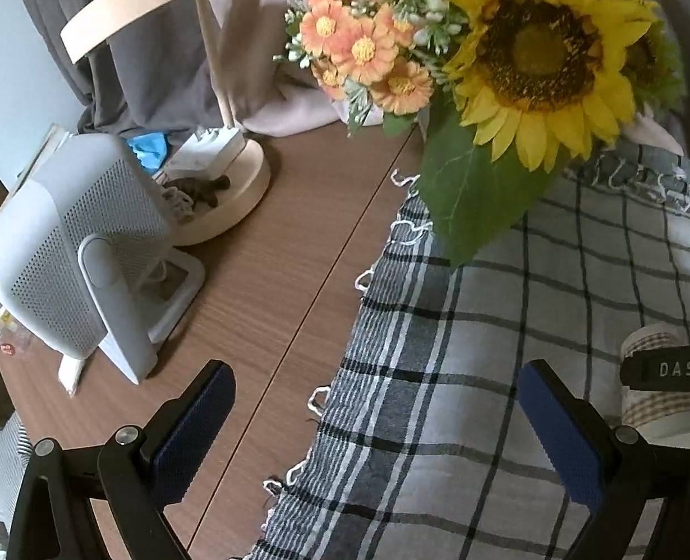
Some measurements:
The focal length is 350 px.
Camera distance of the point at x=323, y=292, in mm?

307 mm

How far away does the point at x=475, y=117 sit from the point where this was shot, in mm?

139 mm

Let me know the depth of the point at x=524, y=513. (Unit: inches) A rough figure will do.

7 in

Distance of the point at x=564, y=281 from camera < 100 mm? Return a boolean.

False

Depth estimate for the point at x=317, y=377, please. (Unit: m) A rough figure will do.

0.26 m

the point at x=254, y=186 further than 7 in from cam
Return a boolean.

True

